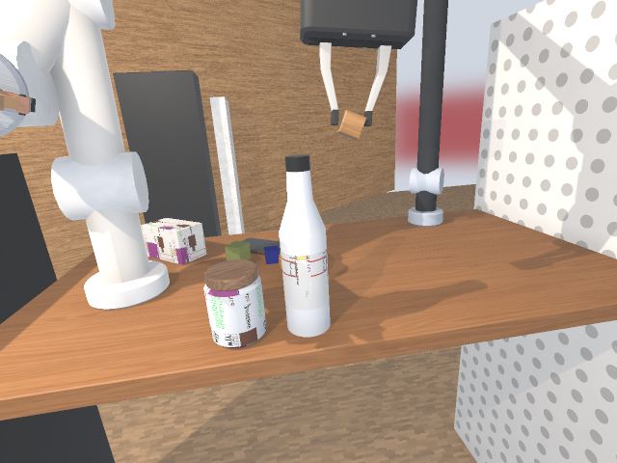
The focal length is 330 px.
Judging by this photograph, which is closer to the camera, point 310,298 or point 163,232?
point 310,298

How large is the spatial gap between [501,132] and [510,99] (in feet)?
0.26

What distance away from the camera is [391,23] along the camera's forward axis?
1.249 ft

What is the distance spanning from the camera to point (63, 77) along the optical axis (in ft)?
1.55

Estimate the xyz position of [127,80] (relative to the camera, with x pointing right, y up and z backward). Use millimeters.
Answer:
(-1267, 1057, -2343)

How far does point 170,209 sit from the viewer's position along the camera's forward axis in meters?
2.64

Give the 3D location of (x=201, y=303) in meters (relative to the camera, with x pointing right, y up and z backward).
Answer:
(-0.173, -0.117, -0.544)

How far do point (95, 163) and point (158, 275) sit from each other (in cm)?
20.3

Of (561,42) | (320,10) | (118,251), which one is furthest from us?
(561,42)

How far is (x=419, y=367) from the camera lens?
1572 millimetres

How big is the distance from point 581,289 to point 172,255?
741 millimetres

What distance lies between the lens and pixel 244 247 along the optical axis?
0.70 m

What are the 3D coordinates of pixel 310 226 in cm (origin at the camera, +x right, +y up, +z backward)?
(0.3, 0.6, -40.1)

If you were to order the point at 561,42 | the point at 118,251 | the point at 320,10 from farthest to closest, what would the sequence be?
1. the point at 561,42
2. the point at 118,251
3. the point at 320,10

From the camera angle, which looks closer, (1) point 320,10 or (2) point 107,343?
(1) point 320,10

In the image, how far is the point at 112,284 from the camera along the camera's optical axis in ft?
1.81

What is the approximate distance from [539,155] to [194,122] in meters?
2.30

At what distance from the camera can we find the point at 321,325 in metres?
0.44

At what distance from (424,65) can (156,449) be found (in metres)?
1.53

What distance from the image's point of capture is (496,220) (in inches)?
34.26

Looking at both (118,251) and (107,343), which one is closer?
(107,343)

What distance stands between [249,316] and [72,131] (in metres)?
0.38

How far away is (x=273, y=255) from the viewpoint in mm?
679
